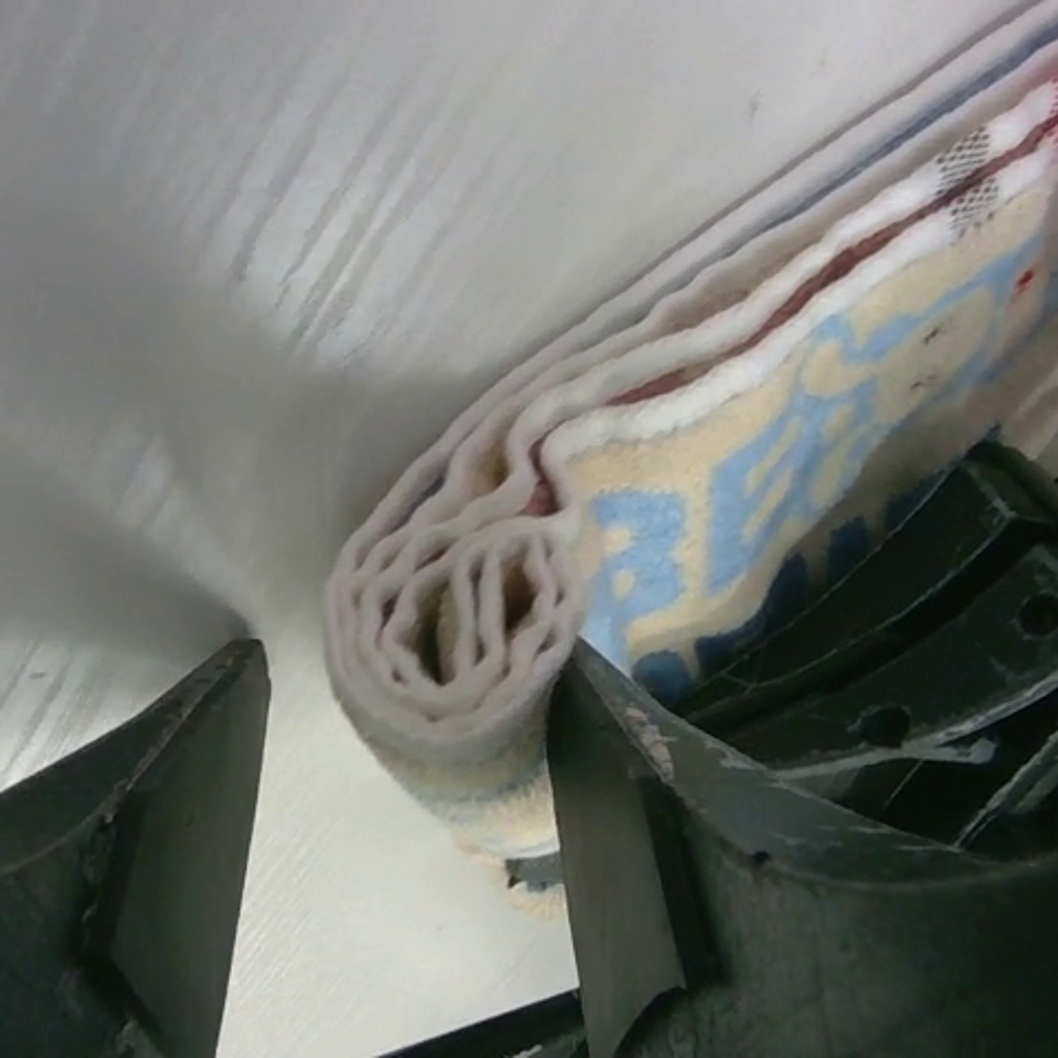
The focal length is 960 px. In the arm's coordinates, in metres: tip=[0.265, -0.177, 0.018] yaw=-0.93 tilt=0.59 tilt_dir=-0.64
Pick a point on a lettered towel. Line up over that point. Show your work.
Lettered towel: pixel (691, 461)
Where the gripper would land: (346, 589)
Offset right in the picture ≈ 0.059 m
Offset up in the picture ≈ 0.014 m
Picture right, in the arm's axes = (cos(yaw), sin(yaw)) = (cos(-0.93), sin(-0.93)) = (0.598, -0.802)
Picture up, in the arm's axes = (-sin(yaw), cos(yaw)) = (0.802, 0.598)
Move = offset right × picture right + offset up × picture up = 0.059 × (0.598, -0.802) + 0.014 × (0.802, 0.598) = (0.047, -0.039) m
Target = tip + move = (0.265, -0.177) + (0.047, -0.039) = (0.312, -0.216) m
Length of the move = √(0.047² + (-0.039)²) = 0.061 m
Already lined up (within 0.02 m)? 0.061 ≥ 0.02, so no
